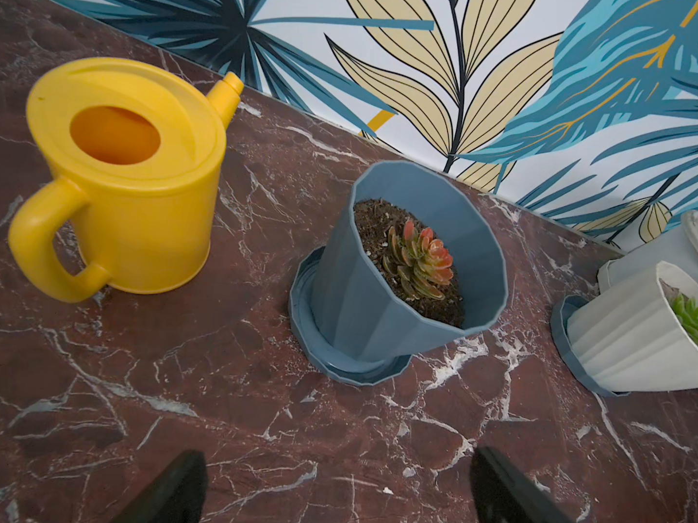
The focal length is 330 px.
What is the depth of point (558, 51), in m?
0.410
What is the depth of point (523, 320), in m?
0.440
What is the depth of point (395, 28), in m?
0.392
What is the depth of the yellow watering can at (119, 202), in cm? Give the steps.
True span ~ 13.9 cm
Opposite edges: (108, 284), (140, 62)
Apparent span = sqrt((140 - 108)**2 + (284 - 62)**2) = 224 px
Distance from the camera = focal length * true span / apparent span = 330 * 13.9 / 224 = 20.5 cm
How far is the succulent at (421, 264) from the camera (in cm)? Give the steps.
True span ~ 5.8 cm
Opposite edges: (388, 228), (441, 285)
Apparent span = sqrt((441 - 388)**2 + (285 - 228)**2) = 78 px
Distance from the camera = focal length * true span / apparent span = 330 * 5.8 / 78 = 24.5 cm
